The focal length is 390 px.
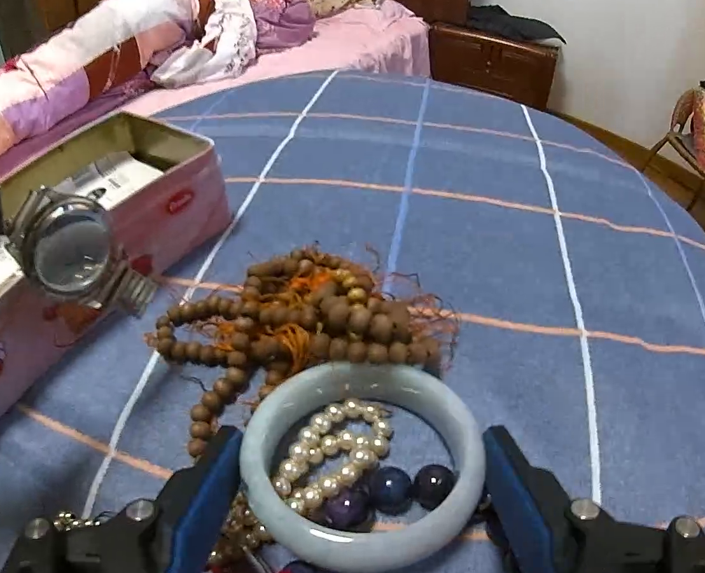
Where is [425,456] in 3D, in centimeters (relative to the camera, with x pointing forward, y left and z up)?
(12.0, -2.5, -5.6)

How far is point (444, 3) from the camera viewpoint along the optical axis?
1301 mm

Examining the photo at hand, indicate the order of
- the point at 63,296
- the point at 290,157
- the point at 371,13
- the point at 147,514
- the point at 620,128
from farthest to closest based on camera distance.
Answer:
1. the point at 620,128
2. the point at 371,13
3. the point at 290,157
4. the point at 63,296
5. the point at 147,514

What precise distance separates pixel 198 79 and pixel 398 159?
83.6cm

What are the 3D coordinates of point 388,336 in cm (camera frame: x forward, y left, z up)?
(12.6, -1.2, -1.6)

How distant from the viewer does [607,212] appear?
20.6cm

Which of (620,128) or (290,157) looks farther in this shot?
(620,128)

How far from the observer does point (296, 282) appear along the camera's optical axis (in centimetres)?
16.4

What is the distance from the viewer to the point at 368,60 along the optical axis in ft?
3.282

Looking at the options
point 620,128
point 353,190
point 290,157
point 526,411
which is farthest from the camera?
point 620,128

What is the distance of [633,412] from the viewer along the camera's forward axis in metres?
0.122

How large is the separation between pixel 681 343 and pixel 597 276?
58 mm

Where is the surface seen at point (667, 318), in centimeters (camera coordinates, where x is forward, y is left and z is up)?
(15.1, -16.1, -1.1)

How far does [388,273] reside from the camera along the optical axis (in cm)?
17.7

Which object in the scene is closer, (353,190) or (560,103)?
(353,190)

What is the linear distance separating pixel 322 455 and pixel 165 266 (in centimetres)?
12.4

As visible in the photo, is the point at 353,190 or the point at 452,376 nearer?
the point at 452,376

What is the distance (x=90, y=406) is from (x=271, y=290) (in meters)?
0.094

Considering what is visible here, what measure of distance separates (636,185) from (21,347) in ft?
1.251

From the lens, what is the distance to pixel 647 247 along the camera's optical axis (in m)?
0.184

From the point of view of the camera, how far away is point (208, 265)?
184mm

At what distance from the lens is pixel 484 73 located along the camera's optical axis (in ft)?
4.450

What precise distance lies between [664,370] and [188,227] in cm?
23.7
